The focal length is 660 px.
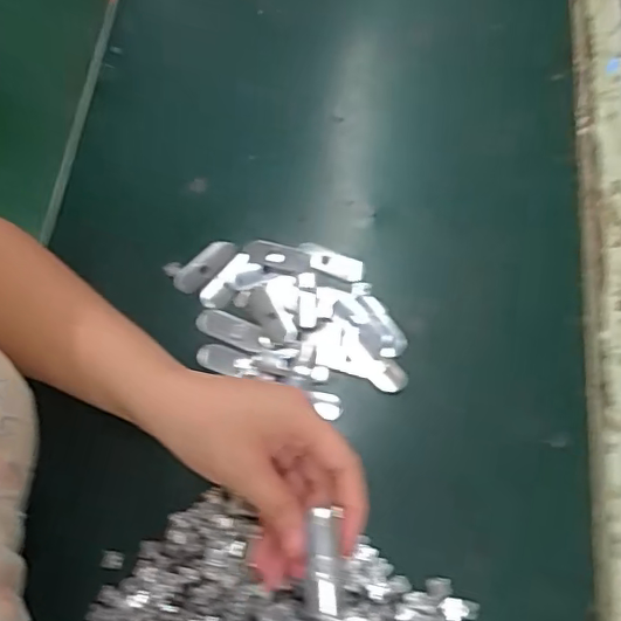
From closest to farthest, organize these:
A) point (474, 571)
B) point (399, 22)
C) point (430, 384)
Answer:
point (474, 571), point (430, 384), point (399, 22)

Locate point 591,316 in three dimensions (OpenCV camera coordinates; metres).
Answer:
(0.199, 0.004, 0.468)

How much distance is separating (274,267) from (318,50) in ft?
0.71

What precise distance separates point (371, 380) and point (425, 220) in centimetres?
13.2

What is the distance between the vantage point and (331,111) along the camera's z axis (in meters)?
0.54

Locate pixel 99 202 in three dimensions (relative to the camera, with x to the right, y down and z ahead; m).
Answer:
(-0.159, -0.081, 0.498)

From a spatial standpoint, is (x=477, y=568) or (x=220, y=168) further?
(x=220, y=168)

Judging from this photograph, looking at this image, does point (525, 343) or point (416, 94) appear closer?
point (525, 343)

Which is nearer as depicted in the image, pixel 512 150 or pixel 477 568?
pixel 477 568

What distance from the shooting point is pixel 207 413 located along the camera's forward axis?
12.56 inches

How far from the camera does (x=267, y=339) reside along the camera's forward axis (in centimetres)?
45.4

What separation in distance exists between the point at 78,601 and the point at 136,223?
307 mm

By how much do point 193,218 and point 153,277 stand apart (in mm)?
56

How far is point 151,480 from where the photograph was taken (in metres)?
0.56

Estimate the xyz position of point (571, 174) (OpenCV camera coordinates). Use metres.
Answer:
(0.203, -0.105, 0.520)

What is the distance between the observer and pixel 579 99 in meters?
0.55

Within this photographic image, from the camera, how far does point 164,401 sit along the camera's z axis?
0.33m

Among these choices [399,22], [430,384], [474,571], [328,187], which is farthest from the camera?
[399,22]

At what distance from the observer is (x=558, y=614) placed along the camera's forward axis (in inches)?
15.22

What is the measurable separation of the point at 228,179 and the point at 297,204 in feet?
0.19

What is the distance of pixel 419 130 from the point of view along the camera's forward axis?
532 millimetres

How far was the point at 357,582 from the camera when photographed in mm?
389

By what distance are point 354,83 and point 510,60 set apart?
13.6cm
